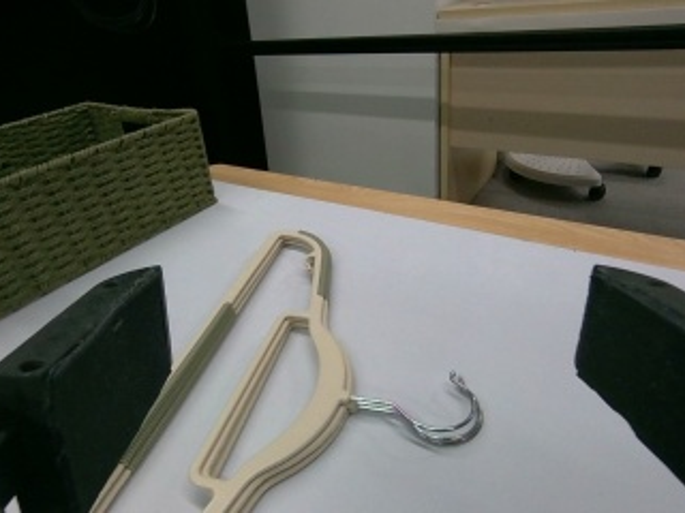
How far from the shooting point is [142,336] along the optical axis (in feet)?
0.27

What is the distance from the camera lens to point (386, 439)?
280 millimetres

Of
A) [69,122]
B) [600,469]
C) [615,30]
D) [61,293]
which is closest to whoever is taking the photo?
[600,469]

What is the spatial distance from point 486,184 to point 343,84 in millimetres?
785

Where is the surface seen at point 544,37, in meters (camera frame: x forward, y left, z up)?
(0.983, -0.425, 0.462)

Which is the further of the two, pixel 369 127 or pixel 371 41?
pixel 369 127

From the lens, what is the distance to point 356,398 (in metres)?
0.30

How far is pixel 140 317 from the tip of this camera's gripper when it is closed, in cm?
5.2

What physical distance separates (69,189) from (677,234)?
5.742 ft

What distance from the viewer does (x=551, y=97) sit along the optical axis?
1348mm

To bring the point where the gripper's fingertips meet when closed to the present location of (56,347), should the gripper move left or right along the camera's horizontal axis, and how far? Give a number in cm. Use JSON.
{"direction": "left", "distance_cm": 4.6}

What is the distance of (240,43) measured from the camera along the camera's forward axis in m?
1.38

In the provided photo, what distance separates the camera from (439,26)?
129.7cm

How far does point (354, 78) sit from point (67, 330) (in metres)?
1.64

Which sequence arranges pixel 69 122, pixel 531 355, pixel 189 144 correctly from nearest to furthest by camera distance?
pixel 531 355 < pixel 189 144 < pixel 69 122

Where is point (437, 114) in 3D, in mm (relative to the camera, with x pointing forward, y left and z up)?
(1509, -306, 460)

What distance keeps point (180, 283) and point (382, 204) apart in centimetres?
27.4

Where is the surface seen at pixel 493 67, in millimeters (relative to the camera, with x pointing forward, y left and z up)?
(1397, -450, 567)

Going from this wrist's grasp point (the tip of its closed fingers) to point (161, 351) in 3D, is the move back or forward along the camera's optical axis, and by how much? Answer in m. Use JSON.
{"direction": "back", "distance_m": 0.021}

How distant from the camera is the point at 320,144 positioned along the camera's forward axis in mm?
1779

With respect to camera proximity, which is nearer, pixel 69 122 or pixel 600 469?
pixel 600 469

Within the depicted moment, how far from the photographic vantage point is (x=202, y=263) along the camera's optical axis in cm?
47.9

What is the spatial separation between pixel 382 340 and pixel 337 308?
5.6 centimetres

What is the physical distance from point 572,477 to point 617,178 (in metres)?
2.03

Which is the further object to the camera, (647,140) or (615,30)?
(647,140)

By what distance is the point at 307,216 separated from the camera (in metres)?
0.55

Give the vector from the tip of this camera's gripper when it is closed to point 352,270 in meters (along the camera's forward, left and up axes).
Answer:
(0.330, -0.003, -0.007)
